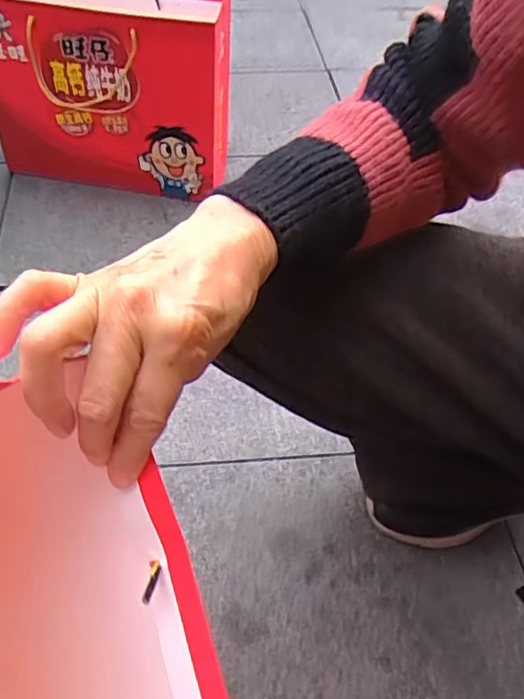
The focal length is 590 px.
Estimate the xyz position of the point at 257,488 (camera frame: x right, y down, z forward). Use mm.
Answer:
(-5, 153, 644)

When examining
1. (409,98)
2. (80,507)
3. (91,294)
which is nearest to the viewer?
(91,294)

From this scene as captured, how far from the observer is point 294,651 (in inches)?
21.23

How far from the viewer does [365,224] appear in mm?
352

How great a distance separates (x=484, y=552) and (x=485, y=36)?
49.3 centimetres

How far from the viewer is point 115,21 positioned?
77.0cm

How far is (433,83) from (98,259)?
0.613 meters

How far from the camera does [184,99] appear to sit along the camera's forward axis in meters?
0.836

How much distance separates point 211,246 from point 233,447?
0.422m

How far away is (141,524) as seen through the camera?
28.2cm

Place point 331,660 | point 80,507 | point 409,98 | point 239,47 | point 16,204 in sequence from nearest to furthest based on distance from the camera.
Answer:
point 80,507 < point 409,98 < point 331,660 < point 16,204 < point 239,47

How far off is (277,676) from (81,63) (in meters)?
0.793

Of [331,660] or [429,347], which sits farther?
[331,660]

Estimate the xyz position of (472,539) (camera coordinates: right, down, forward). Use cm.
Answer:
(21.7, 19.7, 61.5)

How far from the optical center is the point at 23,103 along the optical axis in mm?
884

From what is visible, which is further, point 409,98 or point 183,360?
point 409,98

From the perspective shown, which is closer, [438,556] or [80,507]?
[80,507]

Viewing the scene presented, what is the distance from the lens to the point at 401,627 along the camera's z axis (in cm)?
55.8

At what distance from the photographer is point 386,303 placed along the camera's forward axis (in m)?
0.375

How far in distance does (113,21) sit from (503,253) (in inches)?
24.43

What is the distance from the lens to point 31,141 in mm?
936

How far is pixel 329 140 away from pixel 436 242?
0.107 m

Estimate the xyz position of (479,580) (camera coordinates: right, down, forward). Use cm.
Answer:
(21.8, 23.2, 59.5)
